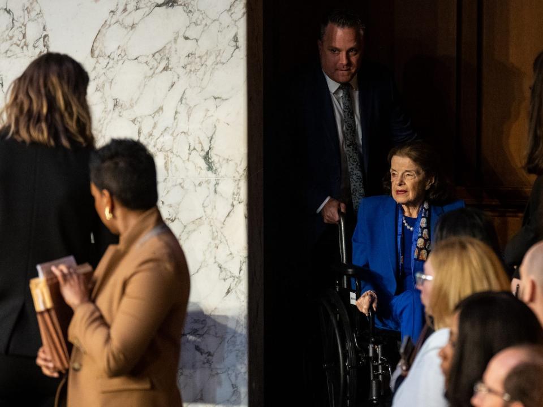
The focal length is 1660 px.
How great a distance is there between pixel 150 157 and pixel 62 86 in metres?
0.50

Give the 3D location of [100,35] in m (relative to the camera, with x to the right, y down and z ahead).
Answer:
(-0.82, -0.80, 7.90)

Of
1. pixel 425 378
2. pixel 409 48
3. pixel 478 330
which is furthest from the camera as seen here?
pixel 409 48

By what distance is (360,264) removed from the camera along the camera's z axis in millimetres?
8234

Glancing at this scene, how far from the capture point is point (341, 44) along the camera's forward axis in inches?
342

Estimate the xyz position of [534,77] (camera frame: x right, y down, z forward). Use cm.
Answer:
(114, -55, 720)

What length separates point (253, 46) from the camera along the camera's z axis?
7840 mm

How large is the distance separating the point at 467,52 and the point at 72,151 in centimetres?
531

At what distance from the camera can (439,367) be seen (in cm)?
425

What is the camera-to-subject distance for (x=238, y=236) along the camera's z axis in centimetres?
786

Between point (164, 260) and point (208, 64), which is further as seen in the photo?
point (208, 64)

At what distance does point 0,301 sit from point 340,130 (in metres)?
4.35

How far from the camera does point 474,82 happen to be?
9703 millimetres

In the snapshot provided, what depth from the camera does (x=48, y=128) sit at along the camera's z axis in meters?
4.72

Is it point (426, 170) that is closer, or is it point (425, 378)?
point (425, 378)

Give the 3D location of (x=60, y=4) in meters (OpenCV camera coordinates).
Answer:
(-1.01, -0.96, 7.95)

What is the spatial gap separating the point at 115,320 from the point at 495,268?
108 centimetres

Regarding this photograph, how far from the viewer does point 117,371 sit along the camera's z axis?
404cm

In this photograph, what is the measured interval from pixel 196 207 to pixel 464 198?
242 centimetres

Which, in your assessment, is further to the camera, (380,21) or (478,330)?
(380,21)

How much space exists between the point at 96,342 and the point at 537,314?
1294 millimetres

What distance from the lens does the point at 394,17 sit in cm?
1011

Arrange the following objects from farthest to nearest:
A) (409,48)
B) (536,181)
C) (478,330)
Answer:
1. (409,48)
2. (536,181)
3. (478,330)
